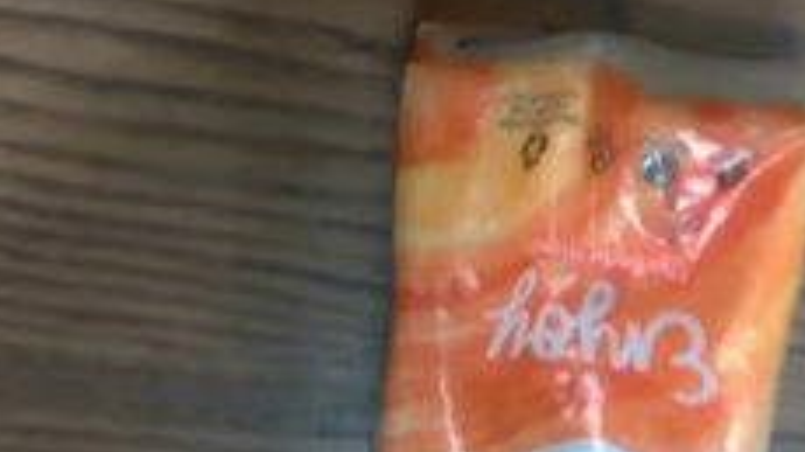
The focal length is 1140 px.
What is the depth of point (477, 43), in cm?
13.7
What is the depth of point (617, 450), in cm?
14.2
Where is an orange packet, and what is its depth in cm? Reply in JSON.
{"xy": [614, 183], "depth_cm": 13.1}
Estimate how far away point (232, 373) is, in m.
0.170
